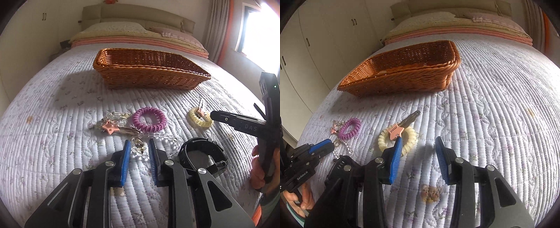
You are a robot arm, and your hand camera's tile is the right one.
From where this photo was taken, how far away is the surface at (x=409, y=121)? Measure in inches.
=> Roughly 6 in
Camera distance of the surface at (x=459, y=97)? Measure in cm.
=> Roughly 18 cm
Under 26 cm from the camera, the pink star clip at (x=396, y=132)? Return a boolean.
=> True
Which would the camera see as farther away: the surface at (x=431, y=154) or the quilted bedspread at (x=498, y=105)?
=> The quilted bedspread at (x=498, y=105)
